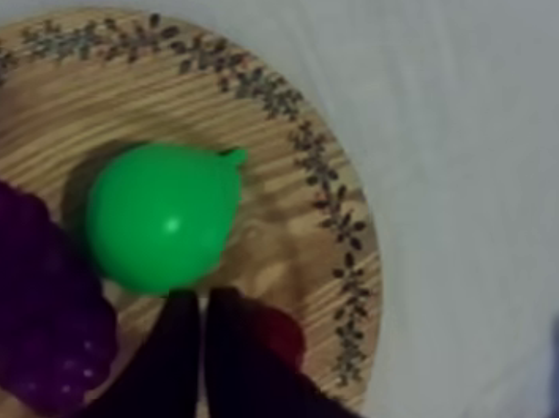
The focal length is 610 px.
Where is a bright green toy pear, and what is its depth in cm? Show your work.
Position in the image: (161, 215)
Edges: (156, 294), (168, 144)
Size in pixels = sqrt((168 - 156)^2 + (294 - 144)^2) = 150 px
True size: about 7.0 cm
Depth = focal length * true size / size in pixels = 610 * 7.0 / 150 = 28.5 cm
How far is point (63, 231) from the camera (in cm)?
28.3
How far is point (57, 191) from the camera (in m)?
0.31
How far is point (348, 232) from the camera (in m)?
0.36
